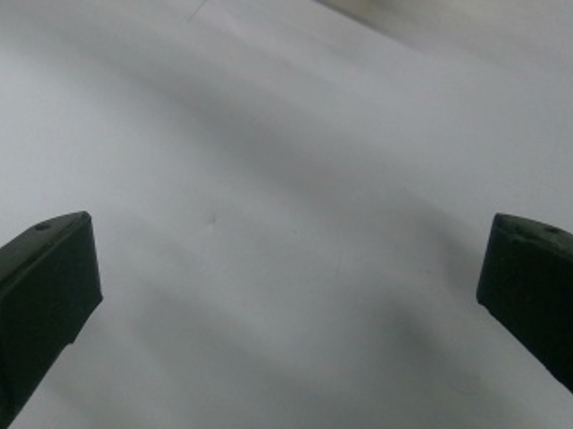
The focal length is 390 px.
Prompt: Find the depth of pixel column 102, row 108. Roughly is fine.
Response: Roughly 126 mm.

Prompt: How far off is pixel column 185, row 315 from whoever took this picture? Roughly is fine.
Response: Roughly 107 mm.

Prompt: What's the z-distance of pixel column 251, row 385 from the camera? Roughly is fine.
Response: Roughly 103 mm.

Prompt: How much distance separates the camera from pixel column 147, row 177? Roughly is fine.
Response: Roughly 119 mm.

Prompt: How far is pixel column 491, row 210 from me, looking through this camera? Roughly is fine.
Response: Roughly 127 mm.

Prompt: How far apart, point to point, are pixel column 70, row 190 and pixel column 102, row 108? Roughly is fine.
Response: Roughly 31 mm.

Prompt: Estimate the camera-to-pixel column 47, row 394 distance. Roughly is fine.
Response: Roughly 97 mm.

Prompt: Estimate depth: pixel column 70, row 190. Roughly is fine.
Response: Roughly 115 mm.

